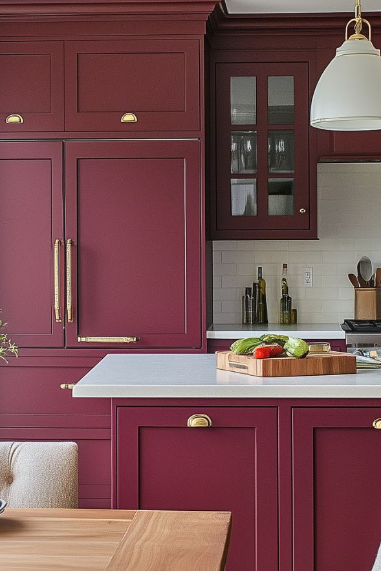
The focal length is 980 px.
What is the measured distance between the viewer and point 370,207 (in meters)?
5.46

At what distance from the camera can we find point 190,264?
480cm

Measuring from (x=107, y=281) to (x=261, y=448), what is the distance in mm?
1864

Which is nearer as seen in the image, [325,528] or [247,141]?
[325,528]

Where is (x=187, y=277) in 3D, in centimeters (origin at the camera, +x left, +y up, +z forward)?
(1, 4, 480)

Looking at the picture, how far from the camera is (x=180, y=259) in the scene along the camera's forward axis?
4.80 m

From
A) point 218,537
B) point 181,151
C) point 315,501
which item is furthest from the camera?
point 181,151

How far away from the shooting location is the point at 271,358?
325 cm

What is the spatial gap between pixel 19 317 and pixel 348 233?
190cm

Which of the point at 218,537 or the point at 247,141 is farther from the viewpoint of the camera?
the point at 247,141

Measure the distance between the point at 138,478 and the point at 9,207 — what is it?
2056 mm

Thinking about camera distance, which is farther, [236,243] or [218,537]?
[236,243]

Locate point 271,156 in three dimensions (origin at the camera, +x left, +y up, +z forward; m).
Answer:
(-0.42, 0.68, 5.11)

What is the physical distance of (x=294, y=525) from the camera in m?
3.18

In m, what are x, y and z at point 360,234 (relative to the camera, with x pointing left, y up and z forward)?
(-0.96, 0.29, 5.48)

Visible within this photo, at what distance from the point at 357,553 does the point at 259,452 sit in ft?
1.48

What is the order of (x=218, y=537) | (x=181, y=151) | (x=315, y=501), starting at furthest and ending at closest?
(x=181, y=151), (x=315, y=501), (x=218, y=537)

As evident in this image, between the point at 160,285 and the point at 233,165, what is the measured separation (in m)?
0.78

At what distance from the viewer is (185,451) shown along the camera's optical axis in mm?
3195

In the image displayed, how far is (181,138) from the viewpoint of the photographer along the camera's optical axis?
4.79m

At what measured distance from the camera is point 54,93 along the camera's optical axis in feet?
15.8

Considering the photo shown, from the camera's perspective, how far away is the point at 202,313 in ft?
15.7

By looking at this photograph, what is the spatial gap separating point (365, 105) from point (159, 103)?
6.64ft
